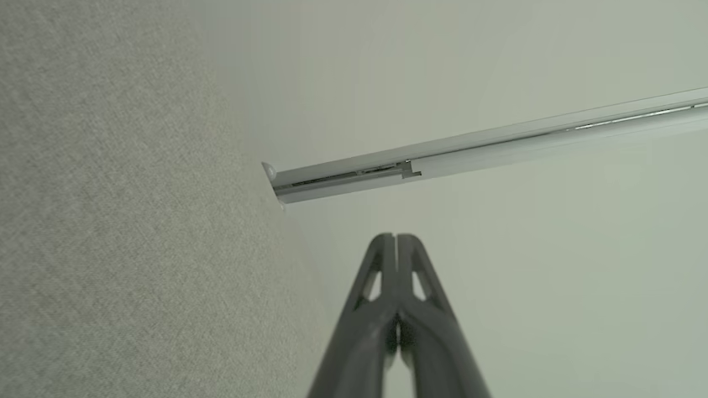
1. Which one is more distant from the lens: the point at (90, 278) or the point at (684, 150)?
The point at (684, 150)
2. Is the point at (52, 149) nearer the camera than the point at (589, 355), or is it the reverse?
The point at (52, 149)
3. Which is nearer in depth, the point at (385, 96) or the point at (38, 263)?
The point at (38, 263)
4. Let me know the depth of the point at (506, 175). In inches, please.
~28.9 inches
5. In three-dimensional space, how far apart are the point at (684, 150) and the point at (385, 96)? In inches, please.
~21.6 inches
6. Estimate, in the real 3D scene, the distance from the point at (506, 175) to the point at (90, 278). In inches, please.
~26.6 inches
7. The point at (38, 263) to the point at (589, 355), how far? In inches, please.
~43.5 inches
